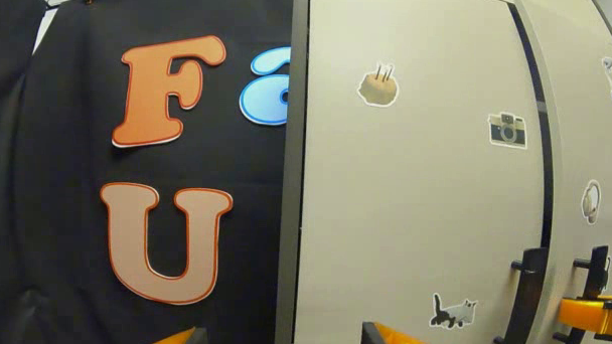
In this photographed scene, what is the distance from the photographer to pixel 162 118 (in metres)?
0.723

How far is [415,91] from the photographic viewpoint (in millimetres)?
292

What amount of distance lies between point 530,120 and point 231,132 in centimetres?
61.0

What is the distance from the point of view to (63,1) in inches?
28.29

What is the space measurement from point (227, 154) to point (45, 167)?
0.501m

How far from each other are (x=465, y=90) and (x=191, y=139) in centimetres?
60.9

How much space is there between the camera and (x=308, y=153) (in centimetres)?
28.5

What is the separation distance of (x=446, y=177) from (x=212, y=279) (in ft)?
1.980

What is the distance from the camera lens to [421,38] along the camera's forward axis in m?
0.299

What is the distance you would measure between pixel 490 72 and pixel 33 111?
0.985 meters

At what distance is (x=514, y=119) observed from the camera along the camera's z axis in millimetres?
286

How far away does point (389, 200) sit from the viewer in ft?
0.920

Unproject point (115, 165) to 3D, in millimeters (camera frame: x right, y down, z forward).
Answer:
(-475, -23, 704)

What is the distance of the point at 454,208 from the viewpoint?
0.912 ft

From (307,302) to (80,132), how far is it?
2.593ft

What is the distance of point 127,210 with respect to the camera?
69.4 cm

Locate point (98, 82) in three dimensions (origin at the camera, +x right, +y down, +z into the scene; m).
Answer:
(-0.564, -0.287, 0.720)

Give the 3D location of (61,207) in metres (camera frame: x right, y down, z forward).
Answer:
(-0.632, 0.100, 0.658)

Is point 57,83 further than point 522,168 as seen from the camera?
Yes

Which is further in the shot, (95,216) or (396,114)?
(95,216)

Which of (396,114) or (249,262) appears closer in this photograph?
(396,114)
